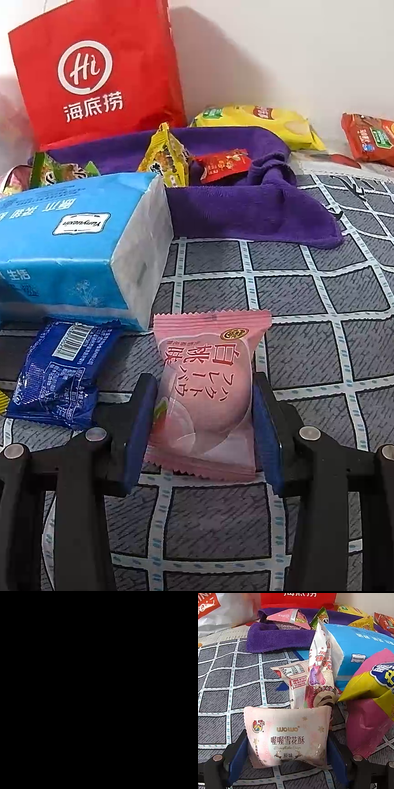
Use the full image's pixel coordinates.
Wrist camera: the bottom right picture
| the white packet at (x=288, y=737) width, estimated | 37 millimeters |
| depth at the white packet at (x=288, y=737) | 89 millimeters |
